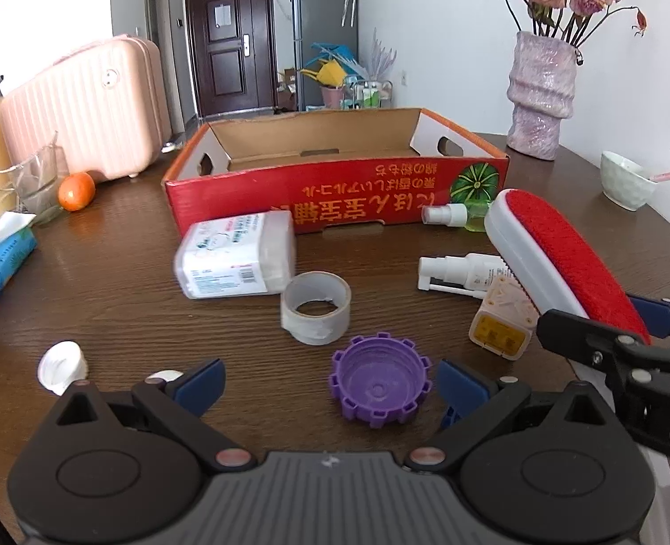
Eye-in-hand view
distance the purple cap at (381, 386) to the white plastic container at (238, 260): 12.1 cm
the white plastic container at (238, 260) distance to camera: 21.4 cm
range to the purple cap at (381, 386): 16.4 cm
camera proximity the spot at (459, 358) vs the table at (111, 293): The spot at (459, 358)
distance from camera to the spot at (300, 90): 269.9 cm
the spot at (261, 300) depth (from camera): 24.0 cm
